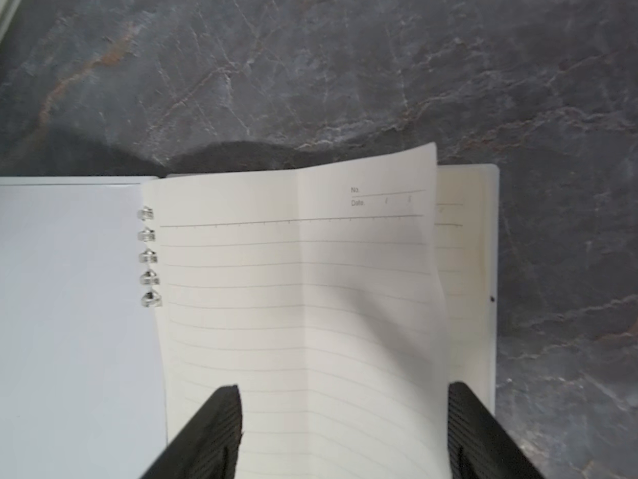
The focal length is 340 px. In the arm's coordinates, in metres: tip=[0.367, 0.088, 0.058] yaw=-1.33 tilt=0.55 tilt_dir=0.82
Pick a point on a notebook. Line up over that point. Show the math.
Notebook: pixel (319, 277)
Spot straight below the gripper: (377, 357)
Offset right in the picture ≈ -0.025 m
Offset up in the picture ≈ 0.029 m
Picture right, in the arm's axes = (cos(yaw), sin(yaw)) = (cos(-1.33), sin(-1.33)) = (0.238, -0.971)
Picture up, in the arm's axes = (-sin(yaw), cos(yaw)) = (0.971, 0.238)
Move = offset right * picture right + offset up * picture up = -0.025 * (0.238, -0.971) + 0.029 * (0.971, 0.238) = (0.022, 0.031) m
Goal = tip + move = (0.367, 0.088) + (0.022, 0.031) = (0.389, 0.119) m
Length of the move = sqrt(0.022^2 + 0.031^2) = 0.038 m
Lined up to begin with (within 0.02 m)? 0.038 >= 0.02, so no
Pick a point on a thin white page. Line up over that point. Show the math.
Thin white page: pixel (302, 311)
Spot straight below the gripper: (377, 357)
Offset right in the picture ≈ -0.033 m
Offset up in the picture ≈ 0.014 m
Picture right, in the arm's axes = (cos(yaw), sin(yaw)) = (cos(-1.33), sin(-1.33)) = (0.238, -0.971)
Picture up, in the arm's axes = (-sin(yaw), cos(yaw)) = (0.971, 0.238)
Move = offset right * picture right + offset up * picture up = -0.033 * (0.238, -0.971) + 0.014 * (0.971, 0.238) = (0.006, 0.035) m
Goal = tip + move = (0.367, 0.088) + (0.006, 0.035) = (0.373, 0.123) m
Length of the move = sqrt(0.006^2 + 0.035^2) = 0.036 m
Lined up to begin with (within 0.02 m)? 0.036 >= 0.02, so no
